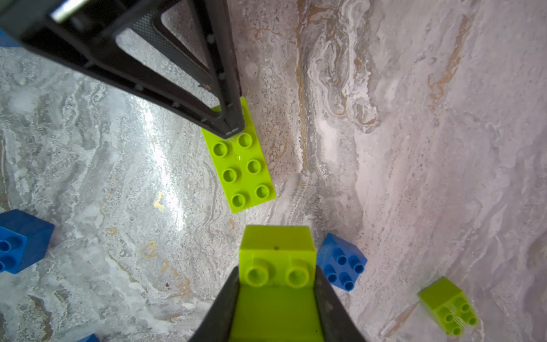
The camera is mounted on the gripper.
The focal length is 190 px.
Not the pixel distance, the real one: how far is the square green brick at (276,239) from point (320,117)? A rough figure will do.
I get 11 cm.

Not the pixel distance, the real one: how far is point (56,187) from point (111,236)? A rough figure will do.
I get 6 cm.

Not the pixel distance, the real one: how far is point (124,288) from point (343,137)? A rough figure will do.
I get 23 cm.

